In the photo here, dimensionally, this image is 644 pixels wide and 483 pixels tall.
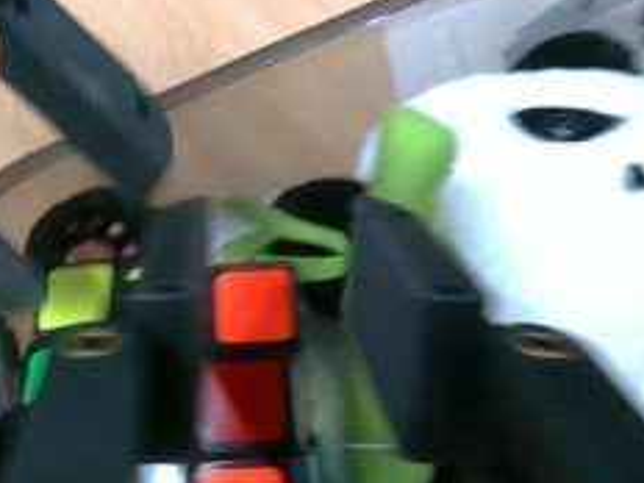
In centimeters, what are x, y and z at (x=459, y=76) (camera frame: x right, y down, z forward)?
(7.5, -9.2, 34.9)

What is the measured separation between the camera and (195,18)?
39.4cm

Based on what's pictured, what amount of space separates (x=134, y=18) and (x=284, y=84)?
131mm

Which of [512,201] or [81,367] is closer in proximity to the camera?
[81,367]

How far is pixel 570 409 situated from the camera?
68mm

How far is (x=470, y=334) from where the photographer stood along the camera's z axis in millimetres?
82

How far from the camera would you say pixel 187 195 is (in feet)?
1.029

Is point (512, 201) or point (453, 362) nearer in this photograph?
point (453, 362)

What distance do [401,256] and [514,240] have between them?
0.220 ft

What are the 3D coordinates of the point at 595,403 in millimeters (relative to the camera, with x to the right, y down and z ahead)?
(28, 17, 69)

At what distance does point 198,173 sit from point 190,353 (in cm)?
25.2

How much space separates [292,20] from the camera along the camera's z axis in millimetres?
385

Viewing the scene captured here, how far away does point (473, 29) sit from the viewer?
1.213ft

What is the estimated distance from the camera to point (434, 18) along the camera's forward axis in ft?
1.235

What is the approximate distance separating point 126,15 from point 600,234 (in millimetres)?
353

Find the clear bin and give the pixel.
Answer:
(301, 43)

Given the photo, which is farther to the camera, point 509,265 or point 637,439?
point 509,265

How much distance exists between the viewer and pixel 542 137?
0.573ft
